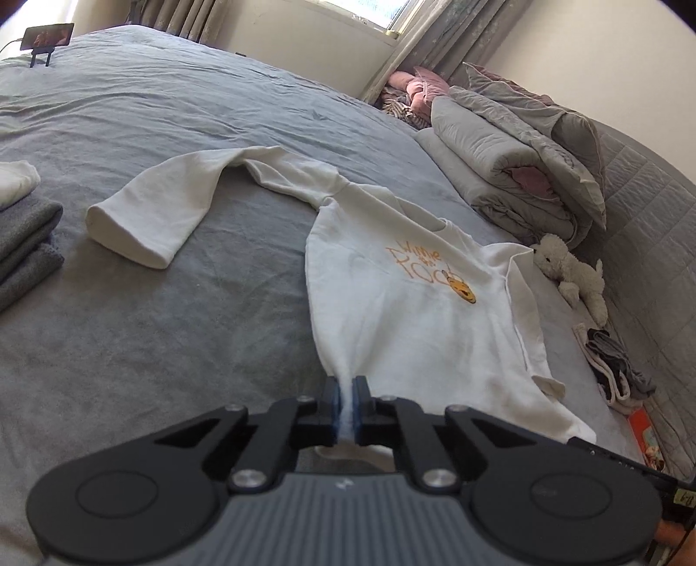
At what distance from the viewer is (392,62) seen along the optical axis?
1.791m

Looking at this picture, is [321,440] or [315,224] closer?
[321,440]

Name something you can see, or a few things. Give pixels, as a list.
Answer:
- stand (43,51)

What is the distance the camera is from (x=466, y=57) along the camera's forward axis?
70.63 inches

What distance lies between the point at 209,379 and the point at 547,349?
511 mm

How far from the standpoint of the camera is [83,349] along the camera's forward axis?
0.478 feet

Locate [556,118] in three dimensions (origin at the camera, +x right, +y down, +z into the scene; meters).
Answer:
(0.634, -0.560, 0.692)

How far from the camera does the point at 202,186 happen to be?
0.295 metres

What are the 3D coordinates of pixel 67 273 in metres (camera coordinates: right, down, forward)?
(-0.192, -0.023, 0.165)

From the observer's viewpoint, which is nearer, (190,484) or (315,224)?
(190,484)

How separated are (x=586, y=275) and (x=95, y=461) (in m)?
1.019

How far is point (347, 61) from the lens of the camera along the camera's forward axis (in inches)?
73.93

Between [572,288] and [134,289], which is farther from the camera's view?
[572,288]

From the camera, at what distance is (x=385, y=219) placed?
427 mm

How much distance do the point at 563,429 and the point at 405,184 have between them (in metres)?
0.541

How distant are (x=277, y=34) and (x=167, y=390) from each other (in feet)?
8.306

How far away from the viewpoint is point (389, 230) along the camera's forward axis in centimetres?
42.4

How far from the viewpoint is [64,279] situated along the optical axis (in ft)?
0.529
